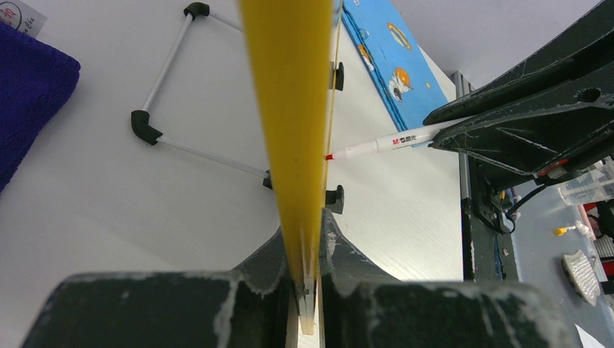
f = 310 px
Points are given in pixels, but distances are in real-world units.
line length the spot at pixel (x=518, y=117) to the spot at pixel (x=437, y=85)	40 centimetres
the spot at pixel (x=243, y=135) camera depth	26 centimetres
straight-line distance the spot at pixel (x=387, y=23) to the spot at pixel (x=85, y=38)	46 centimetres
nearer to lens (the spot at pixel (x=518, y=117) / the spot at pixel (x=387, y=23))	the spot at pixel (x=518, y=117)
